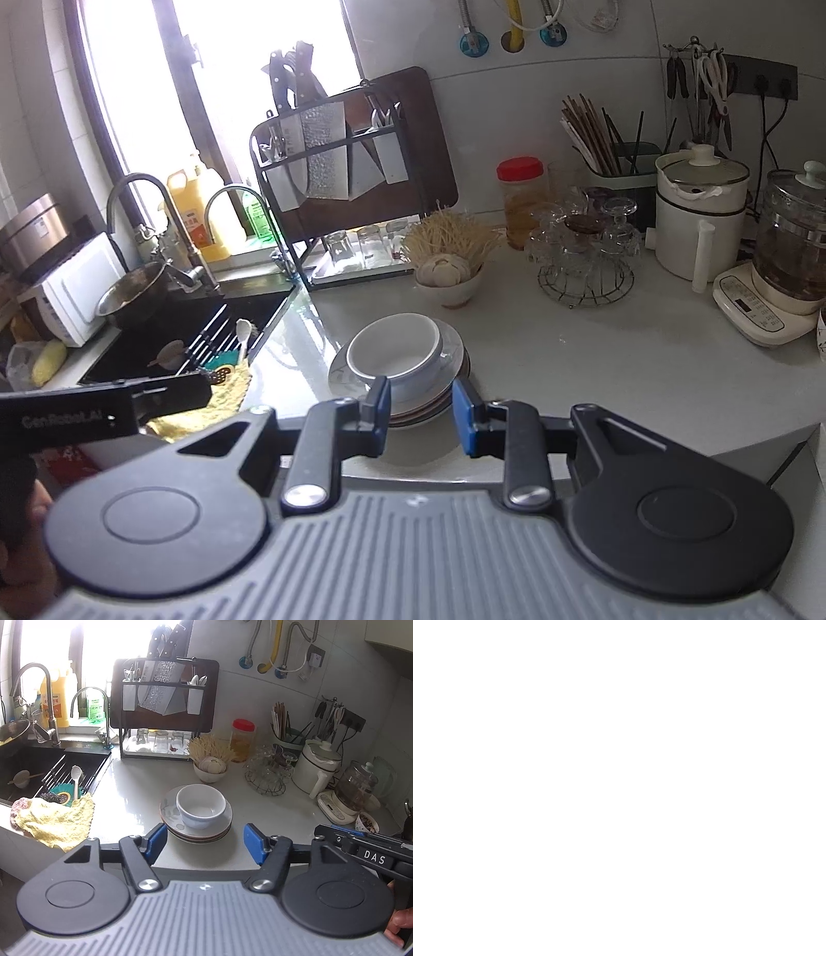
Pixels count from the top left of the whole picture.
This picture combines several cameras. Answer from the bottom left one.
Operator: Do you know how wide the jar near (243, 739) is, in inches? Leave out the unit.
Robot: 4.1
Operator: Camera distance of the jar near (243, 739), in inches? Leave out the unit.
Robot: 30.6
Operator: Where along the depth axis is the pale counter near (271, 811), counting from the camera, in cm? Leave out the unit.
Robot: 61.1
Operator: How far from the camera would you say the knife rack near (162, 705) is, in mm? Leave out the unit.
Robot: 616
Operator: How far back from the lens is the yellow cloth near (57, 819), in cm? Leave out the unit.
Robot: 40.4
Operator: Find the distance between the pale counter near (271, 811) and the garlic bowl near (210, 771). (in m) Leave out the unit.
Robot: 0.239
